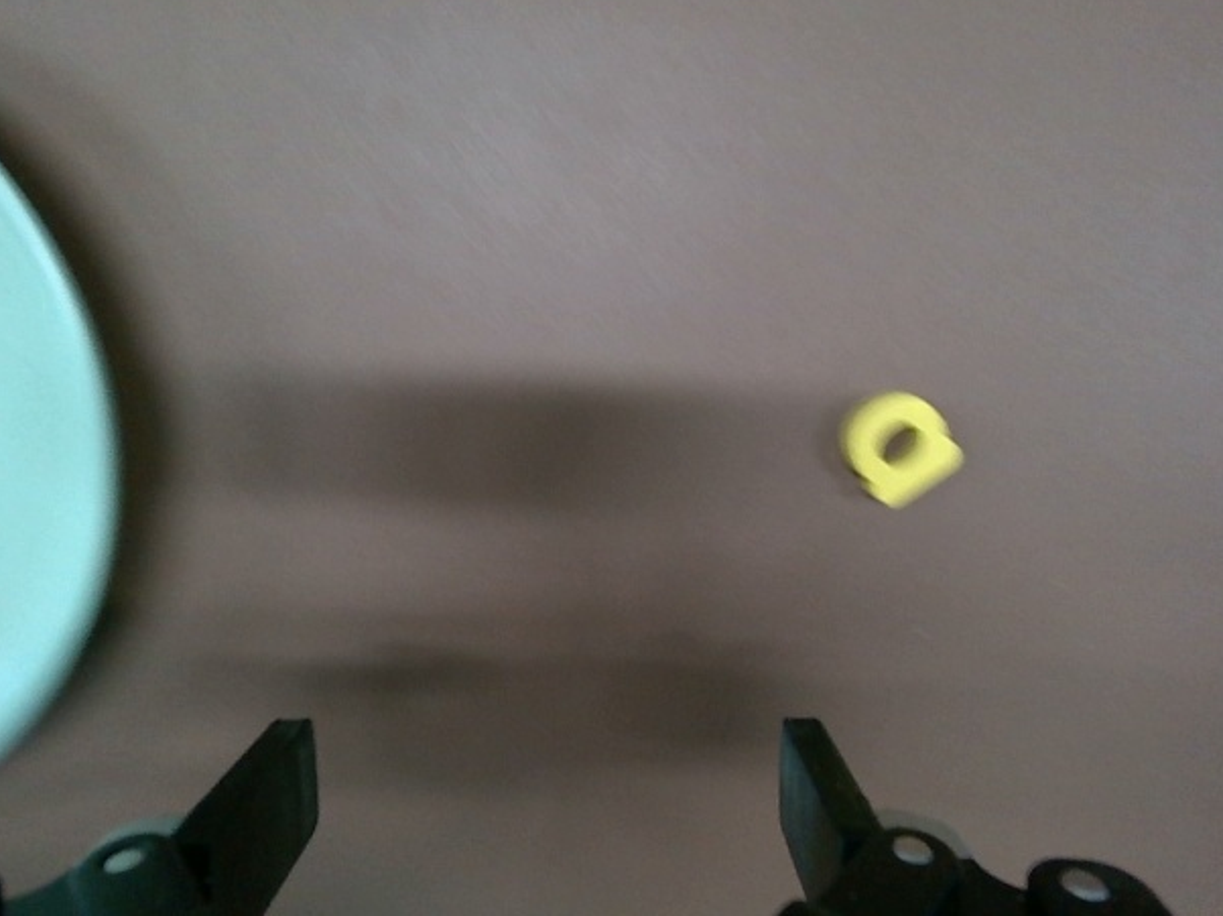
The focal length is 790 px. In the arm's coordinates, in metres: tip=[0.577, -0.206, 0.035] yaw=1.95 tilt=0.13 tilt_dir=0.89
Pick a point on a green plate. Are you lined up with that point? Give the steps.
Green plate: pixel (31, 488)
Spot straight below the gripper: (549, 641)
Error right in the picture ≈ -0.118 m
Error up in the picture ≈ 0.048 m
Picture right, in the arm's axes = (cos(yaw), sin(yaw)) = (cos(1.95), sin(1.95)) = (-0.370, 0.929)
Picture up, in the arm's axes = (-sin(yaw), cos(yaw)) = (-0.929, -0.370)
Move = error right × picture right + error up × picture up = -0.118 × (-0.370, 0.929) + 0.048 × (-0.929, -0.370) = (-0.001, -0.127) m
Goal = tip + move = (0.577, -0.206) + (-0.001, -0.127) = (0.576, -0.333) m
Length of the move = √((-0.001)² + (-0.127)²) = 0.127 m
Lined up (within 0.02 m)? 0.127 ≥ 0.02, so no
